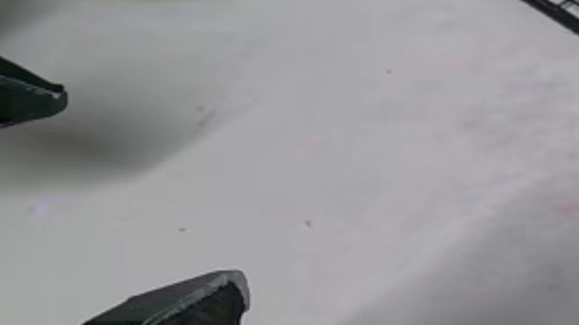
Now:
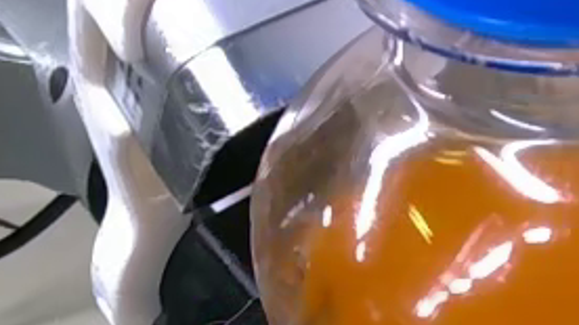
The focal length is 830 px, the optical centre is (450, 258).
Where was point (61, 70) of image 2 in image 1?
out of view
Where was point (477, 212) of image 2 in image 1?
out of view
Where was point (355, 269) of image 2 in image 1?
out of view
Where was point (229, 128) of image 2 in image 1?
out of view
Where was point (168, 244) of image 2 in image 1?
out of view
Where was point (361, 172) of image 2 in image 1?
out of view
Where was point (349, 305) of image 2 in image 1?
out of view
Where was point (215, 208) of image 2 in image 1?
out of view
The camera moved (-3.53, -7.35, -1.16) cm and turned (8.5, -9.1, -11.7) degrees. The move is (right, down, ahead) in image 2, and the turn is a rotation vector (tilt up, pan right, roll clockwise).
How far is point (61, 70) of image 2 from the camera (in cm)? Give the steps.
In image 1: out of view, so can't triangulate
Depth ≈ 15.7 cm
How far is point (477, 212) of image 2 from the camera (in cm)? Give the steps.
In image 1: out of view, so can't triangulate
Depth ≈ 6.1 cm
